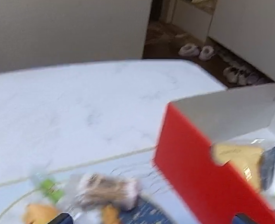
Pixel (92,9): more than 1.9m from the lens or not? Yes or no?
No.
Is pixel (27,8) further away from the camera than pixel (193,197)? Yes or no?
Yes.
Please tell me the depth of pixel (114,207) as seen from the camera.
0.338m.
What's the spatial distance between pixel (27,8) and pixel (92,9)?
0.306m.
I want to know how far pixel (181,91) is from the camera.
0.619m.
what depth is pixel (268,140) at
0.523m.
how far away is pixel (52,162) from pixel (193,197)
0.204m.
